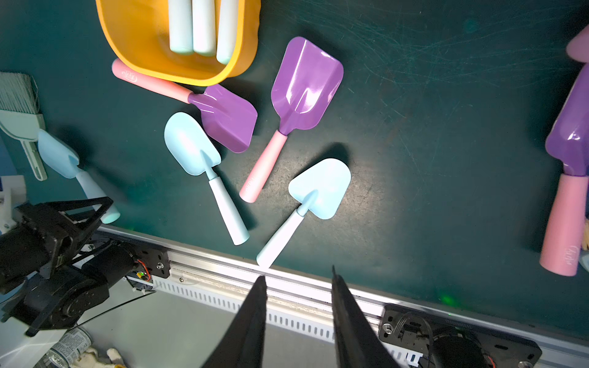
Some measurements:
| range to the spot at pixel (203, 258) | 40 cm |
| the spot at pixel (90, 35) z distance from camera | 30 cm |
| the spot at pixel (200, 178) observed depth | 33 cm |
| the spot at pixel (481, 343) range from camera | 31 cm |
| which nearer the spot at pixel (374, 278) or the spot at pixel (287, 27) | The spot at pixel (287, 27) |
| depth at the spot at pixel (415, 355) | 33 cm |
